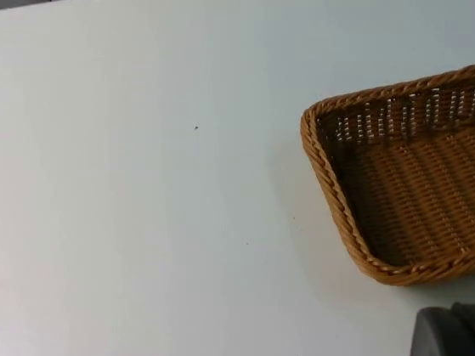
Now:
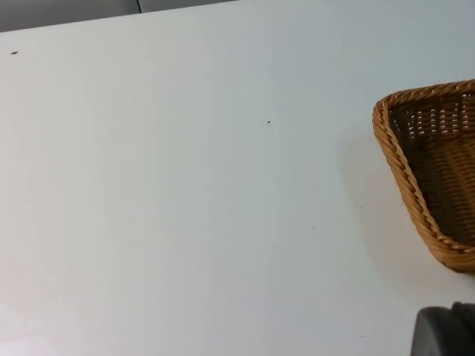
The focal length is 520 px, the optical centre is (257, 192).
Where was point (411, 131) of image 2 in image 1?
[339, 137]
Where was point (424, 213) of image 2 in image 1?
[354, 234]
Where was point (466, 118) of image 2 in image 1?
[391, 122]
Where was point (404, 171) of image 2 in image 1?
[333, 188]
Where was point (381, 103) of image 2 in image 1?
[309, 112]
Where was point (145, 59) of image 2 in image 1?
[56, 58]
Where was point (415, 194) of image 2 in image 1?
[345, 212]
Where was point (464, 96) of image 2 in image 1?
[389, 101]
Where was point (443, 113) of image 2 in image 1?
[369, 118]
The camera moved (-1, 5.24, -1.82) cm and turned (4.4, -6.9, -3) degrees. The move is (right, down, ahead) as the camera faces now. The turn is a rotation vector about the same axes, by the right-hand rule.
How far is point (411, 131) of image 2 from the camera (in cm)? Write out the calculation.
Match in image 1: (339, 137)
Lens distortion: small
With the camera's turn undone = (339, 137) rotated by (-4.4, 6.9, 3) degrees = (406, 182)
Shift in y = 182 - 131 = 51 px
Pixels from centre = 182 - 192 = -10 px
Depth = (focal length * move down - pixels from centre * move ahead) / shift = (520 * 5.24 - (-10) * (-1.82)) / 51 = (2724.8 - 18.2) / 51 = 2706.6 / 51 = 53.1 cm
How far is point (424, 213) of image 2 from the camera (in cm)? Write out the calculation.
Match in image 1: (354, 234)
Lens distortion: small
With the camera's turn undone = (354, 234) rotated by (-4.4, 6.9, 3) degrees = (418, 283)
Shift in y = 283 - 213 = 70 px
Pixels from centre = 283 - 192 = 91 px
Depth = (focal length * move down - pixels from centre * move ahead) / shift = (520 * 5.24 - 91 * (-1.82)) / 70 = (2724.8 - (-165.62)) / 70 = 2890.42 / 70 = 41.3 cm
